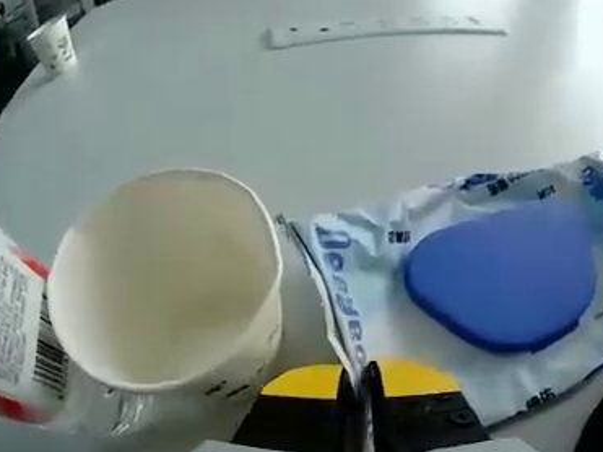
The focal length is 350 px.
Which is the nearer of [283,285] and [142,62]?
[283,285]

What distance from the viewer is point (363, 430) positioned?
0.112 metres

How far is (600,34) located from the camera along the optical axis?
1.159 feet

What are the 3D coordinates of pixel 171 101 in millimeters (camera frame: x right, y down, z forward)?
(-119, -108, 278)

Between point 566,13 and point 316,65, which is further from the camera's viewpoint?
point 566,13

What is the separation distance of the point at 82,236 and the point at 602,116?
0.391 meters

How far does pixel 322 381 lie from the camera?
0.095 metres

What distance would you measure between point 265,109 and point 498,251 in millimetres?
191

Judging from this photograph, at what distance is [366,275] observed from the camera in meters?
0.147

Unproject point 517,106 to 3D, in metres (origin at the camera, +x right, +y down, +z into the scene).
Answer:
(0.177, -0.100, 0.233)

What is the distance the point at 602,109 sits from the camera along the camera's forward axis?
22.7cm

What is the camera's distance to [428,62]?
0.910 feet

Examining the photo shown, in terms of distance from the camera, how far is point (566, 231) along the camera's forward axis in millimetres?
145

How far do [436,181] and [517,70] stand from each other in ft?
0.645

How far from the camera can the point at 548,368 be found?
112 mm

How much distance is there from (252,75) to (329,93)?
78 millimetres

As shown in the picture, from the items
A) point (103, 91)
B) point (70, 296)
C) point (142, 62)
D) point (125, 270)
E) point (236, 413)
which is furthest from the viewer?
point (142, 62)

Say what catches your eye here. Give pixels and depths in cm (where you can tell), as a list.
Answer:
- paper cup (169,286)
- white round table (332,108): 24.5 cm
- power strip (389,30): 32.6 cm
- clear printed bag (356,286)
